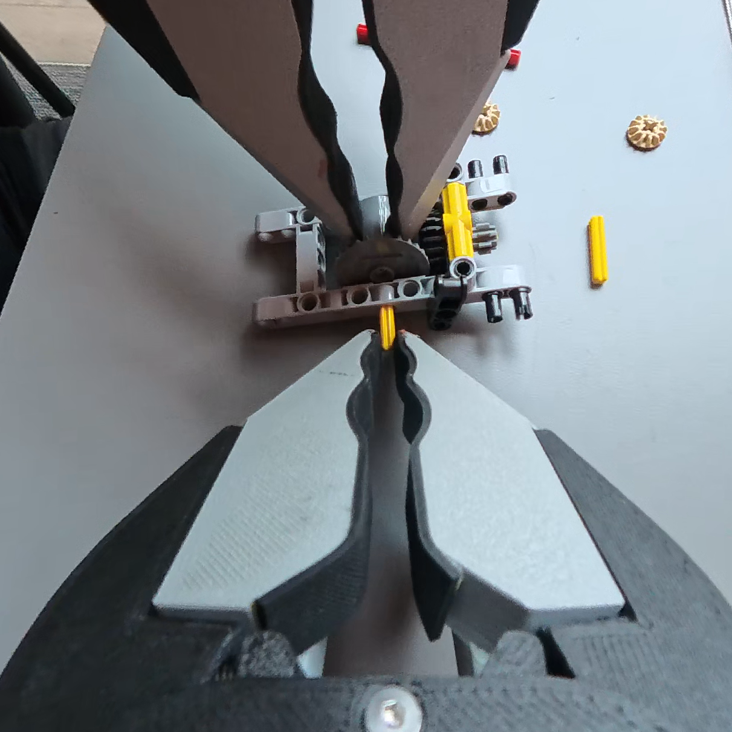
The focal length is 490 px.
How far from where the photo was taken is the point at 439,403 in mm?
102

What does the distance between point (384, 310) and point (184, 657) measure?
0.107 m

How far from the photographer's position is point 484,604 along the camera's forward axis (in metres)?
0.065

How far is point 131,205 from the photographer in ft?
0.609

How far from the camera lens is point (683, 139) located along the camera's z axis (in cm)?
16.8

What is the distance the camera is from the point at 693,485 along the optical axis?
13.5 cm

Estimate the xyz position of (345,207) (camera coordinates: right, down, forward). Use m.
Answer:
(-0.005, -0.041, 0.129)

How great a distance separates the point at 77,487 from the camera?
156mm

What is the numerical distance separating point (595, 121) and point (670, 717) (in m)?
0.184

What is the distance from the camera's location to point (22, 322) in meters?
0.176

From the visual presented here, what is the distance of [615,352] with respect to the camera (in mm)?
149

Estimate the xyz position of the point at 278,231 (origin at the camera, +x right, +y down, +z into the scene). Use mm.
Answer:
(-29, -45, 168)

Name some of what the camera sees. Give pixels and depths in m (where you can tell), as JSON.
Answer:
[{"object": "thin yellow axle", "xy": [385, 326]}, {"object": "dark round gear", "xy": [379, 263], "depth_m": 0.148}, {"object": "grey table", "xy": [657, 430], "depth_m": 0.141}, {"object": "thick yellow connector", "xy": [454, 220], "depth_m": 0.142}, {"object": "tan gear", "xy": [647, 132], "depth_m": 0.166}]

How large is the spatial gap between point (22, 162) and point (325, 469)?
0.352 meters
